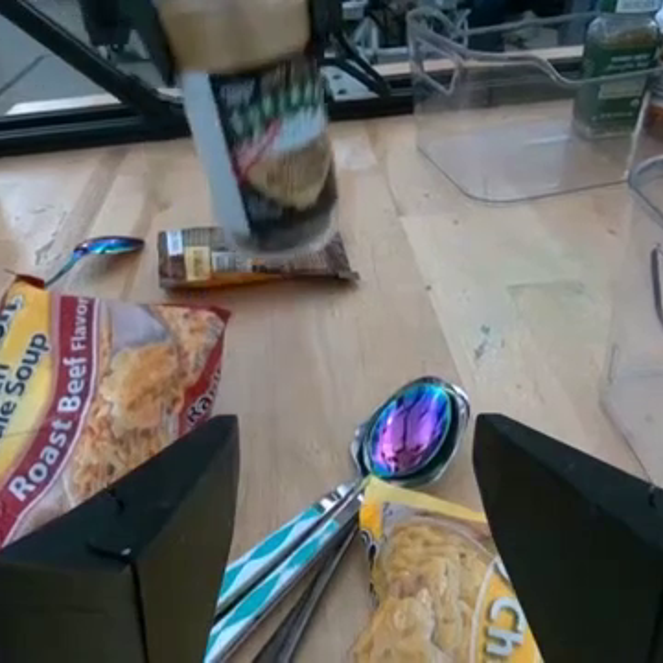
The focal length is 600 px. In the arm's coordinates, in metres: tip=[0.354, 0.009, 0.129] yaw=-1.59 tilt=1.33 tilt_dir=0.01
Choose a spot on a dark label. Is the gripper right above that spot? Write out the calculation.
Dark label: at (264, 140)
Going straight down, the gripper lands: below the picture
Gap right in the picture ≈ -0.023 m
Gap up in the picture ≈ 0.156 m
Picture right, in the arm's axes = (cos(yaw), sin(yaw)) = (cos(-1.59), sin(-1.59)) = (-0.019, -1.000)
Picture up, in the arm's axes = (-sin(yaw), cos(yaw)) = (1.000, -0.019)
Move = gap right × picture right + gap up × picture up = -0.023 × (-0.019, -1.000) + 0.156 × (1.000, -0.019) = (0.156, 0.020) m
Target = tip + move = (0.354, 0.009) + (0.156, 0.020) = (0.510, 0.029) m
Length of the move = √(0.156² + 0.020²) = 0.157 m
Lined up (within 0.02 m)? 0.157 ≥ 0.02, so no
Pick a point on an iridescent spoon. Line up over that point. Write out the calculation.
Iridescent spoon: at (415, 428)
Going straight down, the gripper lands: below the picture
Gap right in the picture ≈ 0.028 m
Gap up in the picture ≈ 0.104 m
Picture right, in the arm's axes = (cos(yaw), sin(yaw)) = (cos(-1.59), sin(-1.59)) = (-0.019, -1.000)
Picture up, in the arm's axes = (-sin(yaw), cos(yaw)) = (1.000, -0.019)
Move = gap right × picture right + gap up × picture up = 0.028 × (-0.019, -1.000) + 0.104 × (1.000, -0.019) = (0.103, -0.030) m
Target = tip + move = (0.354, 0.009) + (0.103, -0.030) = (0.457, -0.021) m
Length of the move = √(0.103² + (-0.030)²) = 0.107 m
Lined up before moving (within 0.02 m)? 0.107 ≥ 0.02, so no
